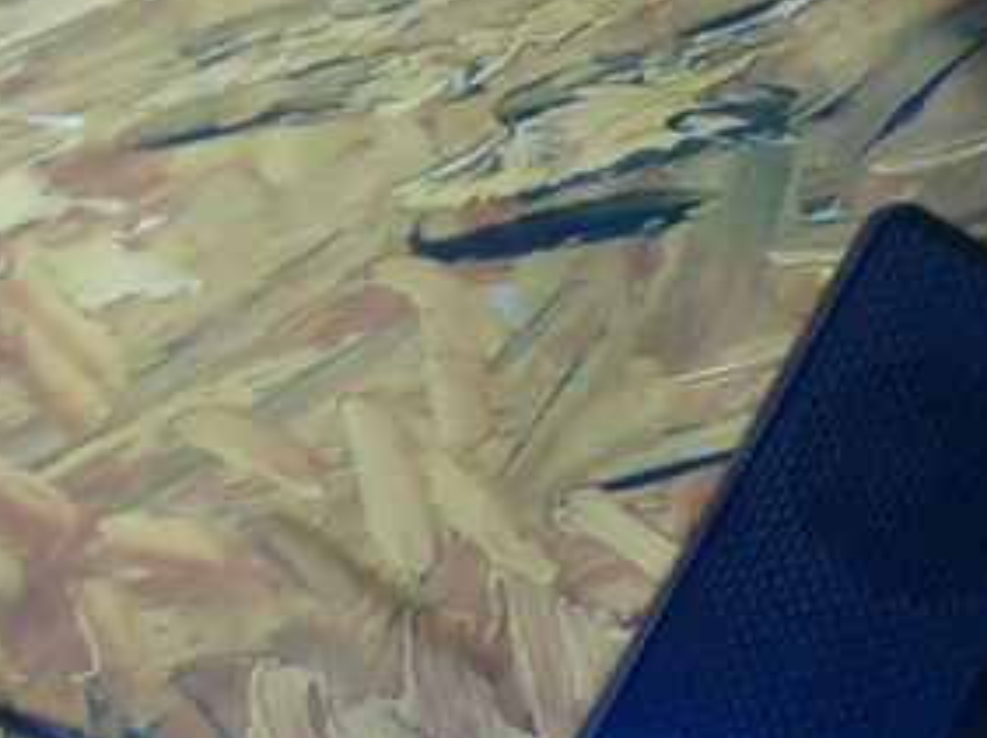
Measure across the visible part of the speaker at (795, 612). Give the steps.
Physical span ≈ 5.6 cm
Opposite edges: (686, 552), (965, 706)
Apparent span = √((965 - 686)² + (706 - 552)²) = 319 px
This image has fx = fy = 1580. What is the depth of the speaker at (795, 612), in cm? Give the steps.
Depth = focal length · physical span / apparent span = 1580 · 5.6 / 319 = 27.7 cm
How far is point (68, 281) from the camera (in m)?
0.33
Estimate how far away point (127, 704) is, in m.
0.33
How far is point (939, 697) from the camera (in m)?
0.28
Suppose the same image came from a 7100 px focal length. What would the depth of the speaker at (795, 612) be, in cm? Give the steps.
Depth = focal length · physical span / apparent span = 7100 · 5.6 / 319 = 124.6 cm
